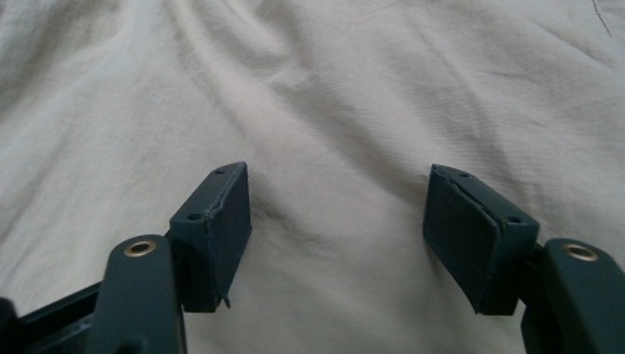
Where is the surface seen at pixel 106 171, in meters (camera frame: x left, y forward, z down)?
(0.097, 0.150, -0.002)

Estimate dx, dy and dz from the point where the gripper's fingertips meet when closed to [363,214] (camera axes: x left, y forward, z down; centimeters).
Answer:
(-1.1, 1.2, 0.8)

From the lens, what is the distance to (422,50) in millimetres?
157

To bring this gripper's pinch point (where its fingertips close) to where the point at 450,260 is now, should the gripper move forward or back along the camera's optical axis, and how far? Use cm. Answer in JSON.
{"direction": "back", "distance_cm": 2.3}

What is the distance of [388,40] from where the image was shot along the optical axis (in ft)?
0.530

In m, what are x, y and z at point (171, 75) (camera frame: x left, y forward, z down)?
(0.072, 0.165, -0.052)

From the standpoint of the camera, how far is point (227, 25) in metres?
0.170

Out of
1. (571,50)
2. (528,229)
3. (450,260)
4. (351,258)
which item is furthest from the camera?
(571,50)

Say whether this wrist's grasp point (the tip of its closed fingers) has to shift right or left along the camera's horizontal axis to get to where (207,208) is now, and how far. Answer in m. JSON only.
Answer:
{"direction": "left", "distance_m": 0.034}

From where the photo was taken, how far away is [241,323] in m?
0.112

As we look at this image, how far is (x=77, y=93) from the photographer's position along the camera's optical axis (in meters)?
0.163

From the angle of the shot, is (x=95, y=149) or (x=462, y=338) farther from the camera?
(x=95, y=149)

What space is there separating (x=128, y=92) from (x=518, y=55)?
0.193 meters

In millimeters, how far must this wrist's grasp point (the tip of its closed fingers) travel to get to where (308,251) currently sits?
25

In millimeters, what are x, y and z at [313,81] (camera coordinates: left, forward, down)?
(-1, 151, -45)

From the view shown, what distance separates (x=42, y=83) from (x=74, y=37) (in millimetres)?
30

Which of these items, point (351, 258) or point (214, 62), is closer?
point (351, 258)

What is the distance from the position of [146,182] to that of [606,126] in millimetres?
193

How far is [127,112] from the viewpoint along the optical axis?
0.159 metres

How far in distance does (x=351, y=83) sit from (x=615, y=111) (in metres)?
0.108

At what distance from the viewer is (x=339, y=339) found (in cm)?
10.4

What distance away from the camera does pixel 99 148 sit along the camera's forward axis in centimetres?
15.4

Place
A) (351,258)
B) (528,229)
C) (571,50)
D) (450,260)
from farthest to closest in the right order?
(571,50)
(351,258)
(450,260)
(528,229)

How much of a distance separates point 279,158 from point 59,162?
10.8cm

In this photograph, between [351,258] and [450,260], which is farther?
[351,258]

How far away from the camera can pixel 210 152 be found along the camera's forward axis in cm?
14.6
